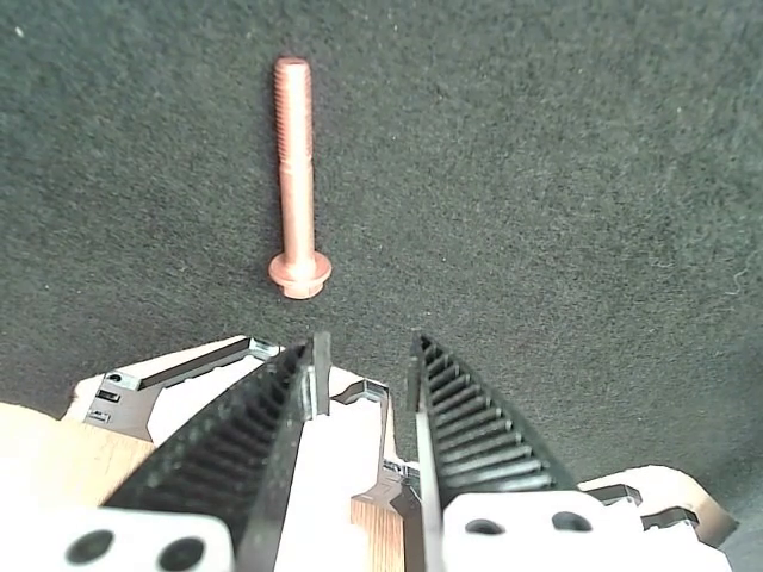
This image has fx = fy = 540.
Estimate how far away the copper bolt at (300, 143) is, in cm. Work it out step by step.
Actual size: about 7.5 cm
Edges: (300, 58), (300, 299)
Size in pixels = 299 - 58 = 241 px
Depth = focal length * actual size / size in pixels = 540 * 7.5 / 241 = 16.8 cm
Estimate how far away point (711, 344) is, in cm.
20.0
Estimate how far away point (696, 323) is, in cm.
19.4
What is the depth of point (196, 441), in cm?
9.4
